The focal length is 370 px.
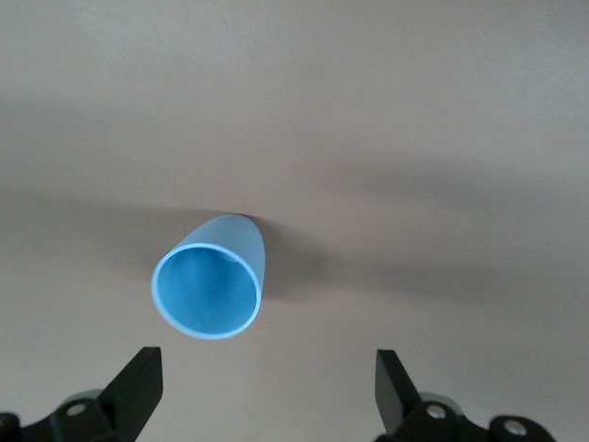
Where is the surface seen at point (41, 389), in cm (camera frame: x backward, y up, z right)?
(-43.5, -20.2, -30.3)

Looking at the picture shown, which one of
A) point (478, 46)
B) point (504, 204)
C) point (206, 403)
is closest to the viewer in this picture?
point (478, 46)

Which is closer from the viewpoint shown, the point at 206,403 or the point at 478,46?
the point at 478,46

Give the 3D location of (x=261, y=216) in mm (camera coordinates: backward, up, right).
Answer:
(-353, 4, -32)

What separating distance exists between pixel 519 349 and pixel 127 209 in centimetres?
43.2

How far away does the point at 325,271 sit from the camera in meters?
0.37

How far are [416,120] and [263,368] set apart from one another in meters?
0.30

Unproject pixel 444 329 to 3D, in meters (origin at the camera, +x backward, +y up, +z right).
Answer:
(-0.385, -0.115, 0.159)

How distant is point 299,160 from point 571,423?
0.44 metres

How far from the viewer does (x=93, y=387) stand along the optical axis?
0.43m

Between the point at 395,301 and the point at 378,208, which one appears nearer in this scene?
the point at 378,208

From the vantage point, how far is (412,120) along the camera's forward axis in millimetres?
318

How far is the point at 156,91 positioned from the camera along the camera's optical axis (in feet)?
1.05

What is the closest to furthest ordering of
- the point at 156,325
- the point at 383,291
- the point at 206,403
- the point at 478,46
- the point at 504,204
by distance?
the point at 478,46, the point at 504,204, the point at 383,291, the point at 156,325, the point at 206,403

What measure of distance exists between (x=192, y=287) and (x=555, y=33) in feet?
1.19

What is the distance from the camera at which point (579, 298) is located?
36.6 centimetres

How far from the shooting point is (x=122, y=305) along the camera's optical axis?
0.39m

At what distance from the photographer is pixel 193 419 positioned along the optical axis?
44.2cm

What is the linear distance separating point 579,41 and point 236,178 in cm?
30.5

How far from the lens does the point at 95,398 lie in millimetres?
112

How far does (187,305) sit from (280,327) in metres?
0.13

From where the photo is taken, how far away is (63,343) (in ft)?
1.35

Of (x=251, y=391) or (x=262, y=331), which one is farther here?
(x=251, y=391)
